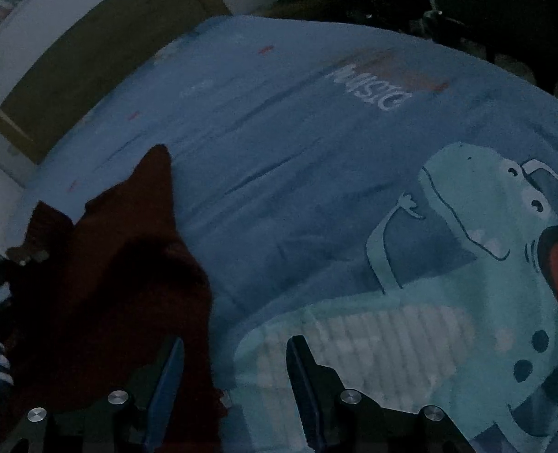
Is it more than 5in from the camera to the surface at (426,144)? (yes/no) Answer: Yes
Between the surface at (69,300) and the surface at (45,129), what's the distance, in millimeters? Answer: 1790mm
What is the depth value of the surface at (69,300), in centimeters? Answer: 24.2cm
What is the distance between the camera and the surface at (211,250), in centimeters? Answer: 24.5cm
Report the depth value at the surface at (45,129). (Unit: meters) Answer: 1.308m
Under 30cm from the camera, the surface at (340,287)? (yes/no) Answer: Yes
